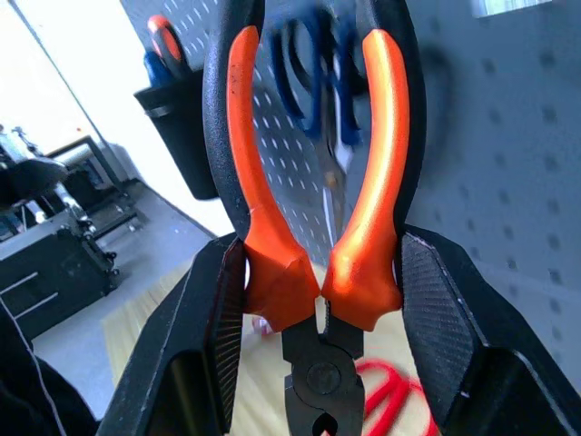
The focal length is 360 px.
### Guess how far the handles seen at (262, 200) is from the lens. In centimeters, please.
8.7

### how far is the spot at (224, 109) from the handles seen at (262, 200) in real life
In centimeters, please.
2.4

### Tell me how far into the scene the spot at (224, 109) sits, measured from the camera. In centimeters, please.
8.6

### How far does the camera sit from the spot at (506, 319)? In centimeters, please.
6.2

### How far off is the spot at (309, 365) from whoever took this picture? In centimeters, please.
9.3

